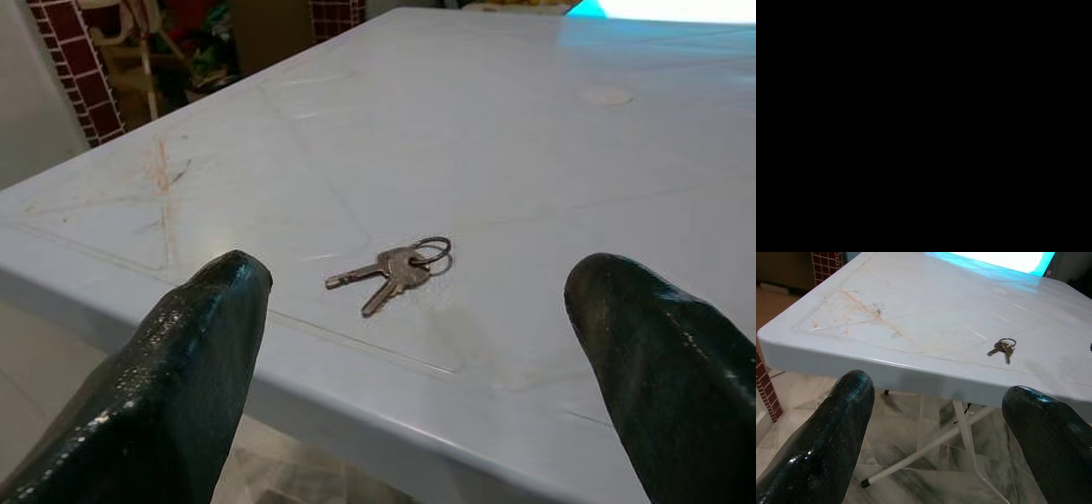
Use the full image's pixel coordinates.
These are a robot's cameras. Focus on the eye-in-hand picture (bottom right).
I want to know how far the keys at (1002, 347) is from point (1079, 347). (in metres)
Best guess: 0.177 meters.
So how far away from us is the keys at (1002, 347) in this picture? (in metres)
I'd say 0.335 meters.
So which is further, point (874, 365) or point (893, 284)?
Point (893, 284) is more distant.
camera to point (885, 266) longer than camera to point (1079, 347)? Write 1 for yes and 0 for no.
1
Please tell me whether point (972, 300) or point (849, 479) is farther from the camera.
Point (972, 300) is further.
